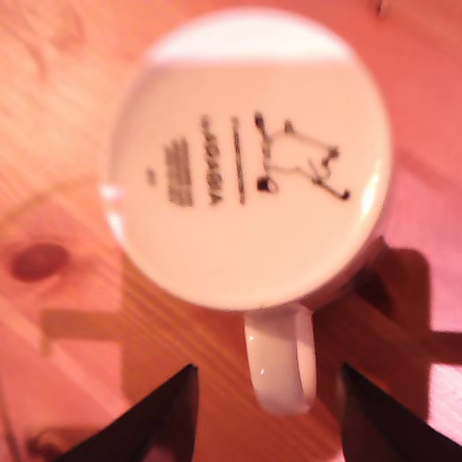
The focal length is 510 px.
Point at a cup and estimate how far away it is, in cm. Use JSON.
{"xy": [247, 157], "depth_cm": 12.3}
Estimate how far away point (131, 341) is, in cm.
21.0
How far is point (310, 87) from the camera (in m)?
0.12
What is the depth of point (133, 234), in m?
0.13
